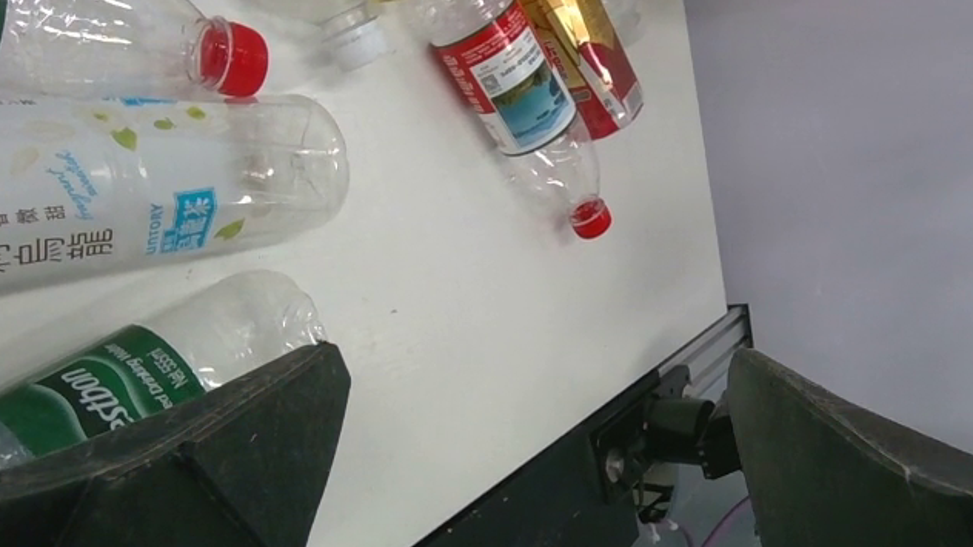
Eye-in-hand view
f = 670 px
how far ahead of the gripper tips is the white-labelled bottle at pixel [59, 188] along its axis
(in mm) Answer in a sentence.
The remaining forward travel before the fingers are even with the white-labelled bottle at pixel [59, 188] is 79 millimetres.
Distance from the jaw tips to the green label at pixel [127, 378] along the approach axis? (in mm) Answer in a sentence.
Ignoring sideways offset, the green label at pixel [127, 378] is ahead of the fingertips along the tool axis by 41 millimetres.
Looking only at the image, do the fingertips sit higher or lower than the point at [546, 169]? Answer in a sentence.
The fingertips are lower in the image.
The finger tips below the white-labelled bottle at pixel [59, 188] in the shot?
Yes.
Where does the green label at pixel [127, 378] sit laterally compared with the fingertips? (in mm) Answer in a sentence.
The side-to-side move that centers the gripper on the green label at pixel [127, 378] is 150 millimetres to the left.
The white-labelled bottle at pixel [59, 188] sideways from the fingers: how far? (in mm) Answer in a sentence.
Centering the tool tip on the white-labelled bottle at pixel [59, 188] calls for a sideways translation of 161 millimetres to the left.
